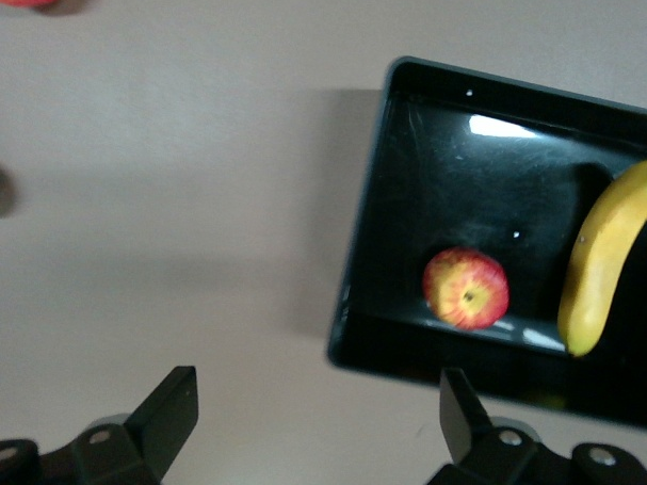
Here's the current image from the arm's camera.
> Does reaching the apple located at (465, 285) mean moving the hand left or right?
Right, as far as I can tell.
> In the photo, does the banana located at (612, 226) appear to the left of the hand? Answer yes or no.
no
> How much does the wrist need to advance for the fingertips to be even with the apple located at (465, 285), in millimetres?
185 millimetres along the approach axis.
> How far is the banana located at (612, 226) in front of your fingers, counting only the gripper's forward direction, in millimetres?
About 196 millimetres, forward only.
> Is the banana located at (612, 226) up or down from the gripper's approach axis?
Shift up.
